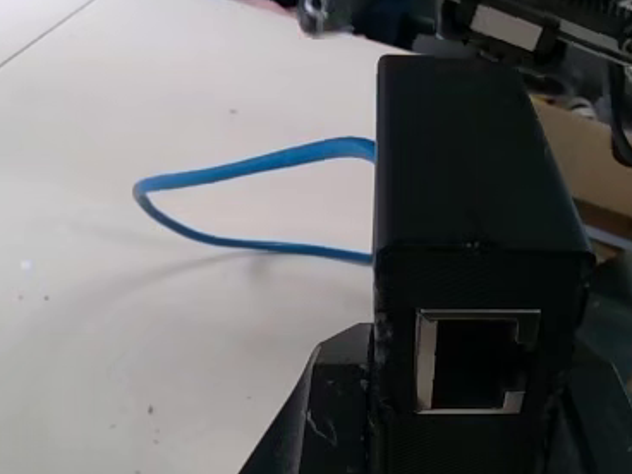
Input: How much more distant from the viewpoint is the point at (30, 59) than the point at (536, 414)?
Options: 73.6 inches | 16.7 inches | 27.4 inches | 44.9 inches
Output: 16.7 inches
Input: If I'm looking through this camera, how far away is the box located at (471, 304)?
Options: 2.6 inches | 4.8 inches
Output: 2.6 inches
Input: Where along the depth axis is the point at (76, 294), counting from the camera?
Options: 12.3 inches | 19.2 inches
Output: 12.3 inches
Input: In this photo, does the point at (471, 150) lie less than 2 inches from the point the shot was taken from?
Options: No | Yes
Output: No
